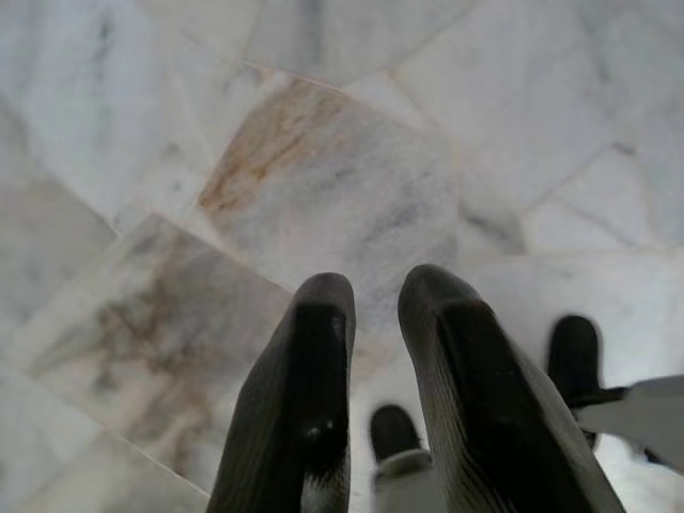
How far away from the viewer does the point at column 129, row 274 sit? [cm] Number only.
66.7

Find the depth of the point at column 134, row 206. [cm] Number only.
67.7

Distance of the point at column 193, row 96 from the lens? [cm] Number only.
68.6

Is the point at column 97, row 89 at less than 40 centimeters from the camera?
Nope.

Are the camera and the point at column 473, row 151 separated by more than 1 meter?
Nope.

